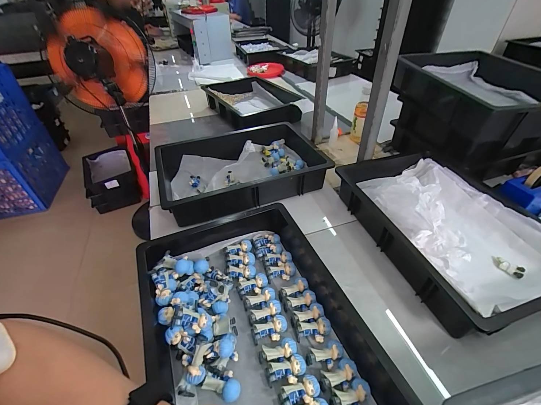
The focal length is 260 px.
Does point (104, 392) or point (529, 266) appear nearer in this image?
point (104, 392)

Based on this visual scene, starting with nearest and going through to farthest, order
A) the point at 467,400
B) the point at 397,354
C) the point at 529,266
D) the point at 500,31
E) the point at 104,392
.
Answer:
the point at 104,392, the point at 467,400, the point at 397,354, the point at 529,266, the point at 500,31

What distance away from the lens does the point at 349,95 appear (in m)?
1.610

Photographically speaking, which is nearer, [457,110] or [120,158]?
[457,110]

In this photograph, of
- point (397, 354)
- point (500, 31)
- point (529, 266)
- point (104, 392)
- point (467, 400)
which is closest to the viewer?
point (104, 392)

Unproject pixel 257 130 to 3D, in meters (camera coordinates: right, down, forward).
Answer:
(-0.047, -0.246, 0.889)

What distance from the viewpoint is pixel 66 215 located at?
1819 millimetres

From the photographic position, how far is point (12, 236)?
175.1 cm

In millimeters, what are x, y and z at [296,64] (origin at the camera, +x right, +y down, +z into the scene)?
(159, -859, 1629)

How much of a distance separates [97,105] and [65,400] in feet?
4.652

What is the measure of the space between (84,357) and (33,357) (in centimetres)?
4.2

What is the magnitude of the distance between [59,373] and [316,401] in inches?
12.52

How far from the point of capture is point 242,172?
814 millimetres

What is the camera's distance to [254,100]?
4.305 ft

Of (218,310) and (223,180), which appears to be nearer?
(218,310)

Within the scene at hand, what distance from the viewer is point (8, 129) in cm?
172.4

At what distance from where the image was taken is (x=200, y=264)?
0.514 meters

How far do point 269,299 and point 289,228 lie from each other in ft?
0.567

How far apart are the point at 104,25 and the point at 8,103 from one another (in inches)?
47.07

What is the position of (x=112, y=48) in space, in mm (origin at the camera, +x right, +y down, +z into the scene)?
(-824, -801, 1352)

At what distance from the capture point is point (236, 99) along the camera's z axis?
1.308 meters

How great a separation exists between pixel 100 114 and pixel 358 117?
1.471m

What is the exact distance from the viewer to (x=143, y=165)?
1500 mm
